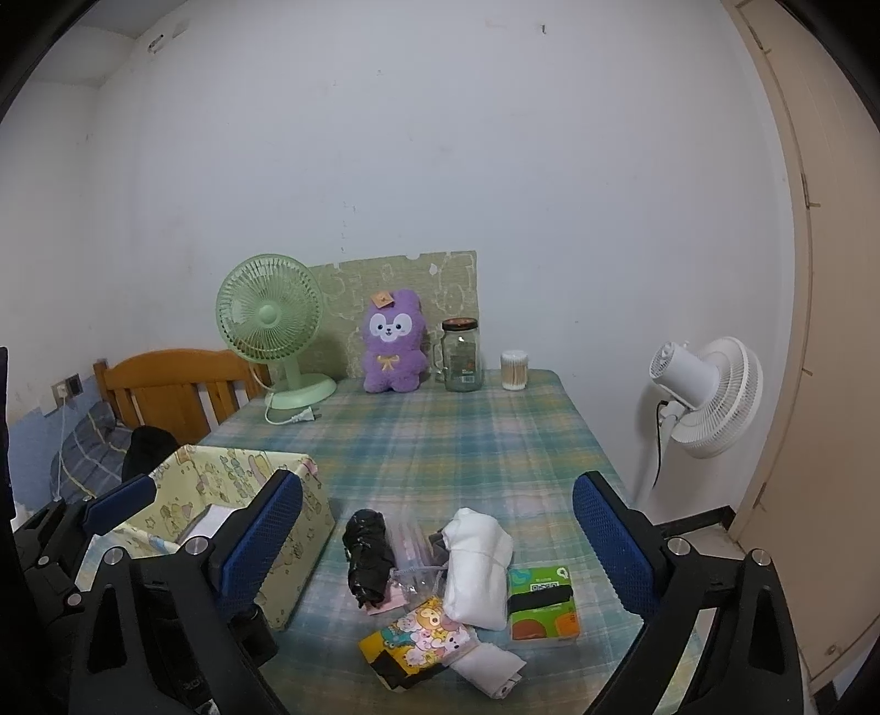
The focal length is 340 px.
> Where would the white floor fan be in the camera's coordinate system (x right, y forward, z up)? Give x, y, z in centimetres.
(59.7, 55.3, -1.5)
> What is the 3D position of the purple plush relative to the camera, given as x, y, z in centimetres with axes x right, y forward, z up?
(-8.6, 69.8, 3.6)
